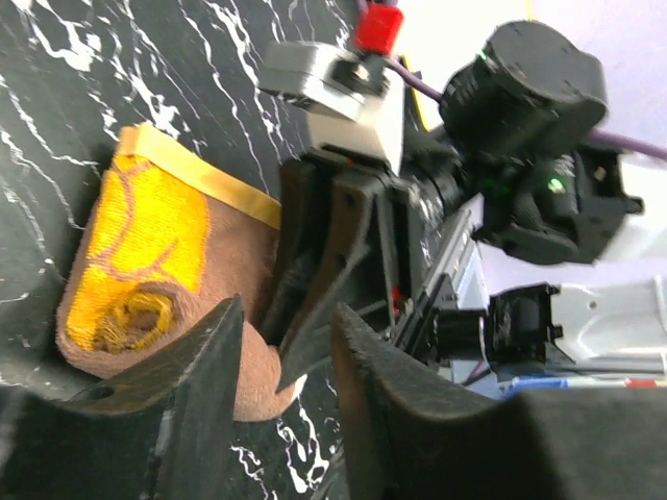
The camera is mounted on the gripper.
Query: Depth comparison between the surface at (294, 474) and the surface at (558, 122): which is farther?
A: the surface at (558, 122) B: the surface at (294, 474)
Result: B
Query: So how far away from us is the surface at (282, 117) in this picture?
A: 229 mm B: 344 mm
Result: B
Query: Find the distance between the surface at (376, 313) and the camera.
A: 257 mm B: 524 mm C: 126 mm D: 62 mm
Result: A
